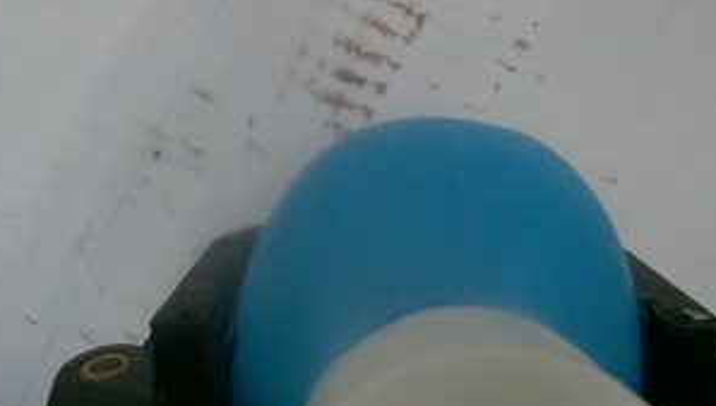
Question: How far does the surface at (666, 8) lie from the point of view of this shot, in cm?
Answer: about 21.5 centimeters

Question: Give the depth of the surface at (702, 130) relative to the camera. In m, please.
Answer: about 0.219 meters

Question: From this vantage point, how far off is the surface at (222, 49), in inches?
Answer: about 8.5 inches

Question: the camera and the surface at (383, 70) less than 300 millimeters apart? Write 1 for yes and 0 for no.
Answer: 1

